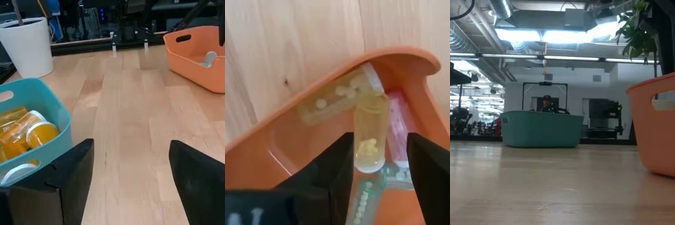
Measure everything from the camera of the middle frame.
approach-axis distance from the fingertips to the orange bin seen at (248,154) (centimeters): 5.7
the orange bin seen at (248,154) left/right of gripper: left
